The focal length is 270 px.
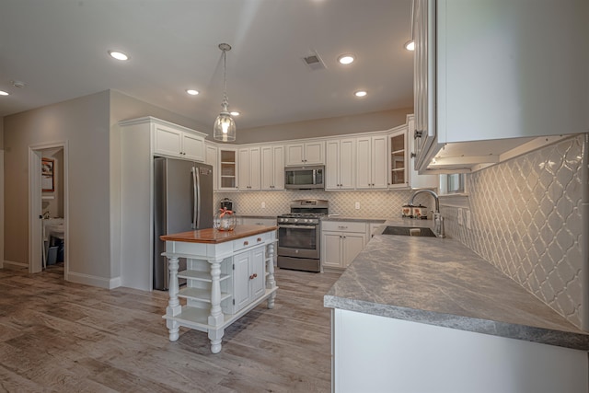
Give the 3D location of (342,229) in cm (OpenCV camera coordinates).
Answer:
(78, 53, 428)

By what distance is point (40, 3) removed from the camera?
200 centimetres

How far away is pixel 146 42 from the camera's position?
2.49m

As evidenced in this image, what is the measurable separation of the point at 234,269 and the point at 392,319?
1.80 meters

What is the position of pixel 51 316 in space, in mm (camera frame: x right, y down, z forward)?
(-2526, 1241, 2750)

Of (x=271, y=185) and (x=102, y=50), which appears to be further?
(x=271, y=185)

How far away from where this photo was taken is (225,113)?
259 cm

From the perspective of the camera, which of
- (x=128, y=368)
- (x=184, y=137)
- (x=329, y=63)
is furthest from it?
(x=184, y=137)

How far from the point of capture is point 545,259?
804mm

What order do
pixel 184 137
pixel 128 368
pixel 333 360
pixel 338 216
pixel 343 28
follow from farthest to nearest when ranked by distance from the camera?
pixel 338 216 > pixel 184 137 > pixel 343 28 > pixel 128 368 > pixel 333 360

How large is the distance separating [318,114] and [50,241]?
18.7 feet

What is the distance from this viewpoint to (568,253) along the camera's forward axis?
2.32 ft

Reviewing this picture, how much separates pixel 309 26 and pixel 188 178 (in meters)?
2.50

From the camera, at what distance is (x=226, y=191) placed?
5.37 meters

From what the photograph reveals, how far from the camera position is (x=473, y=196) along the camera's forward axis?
1.57m

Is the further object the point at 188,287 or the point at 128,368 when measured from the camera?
the point at 188,287

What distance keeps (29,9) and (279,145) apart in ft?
11.2

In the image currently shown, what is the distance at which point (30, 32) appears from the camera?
235 centimetres

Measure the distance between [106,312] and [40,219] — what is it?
2885mm

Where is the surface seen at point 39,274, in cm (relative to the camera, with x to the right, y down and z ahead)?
(-414, 127, 430)

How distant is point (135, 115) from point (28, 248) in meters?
2.96

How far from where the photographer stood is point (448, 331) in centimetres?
74
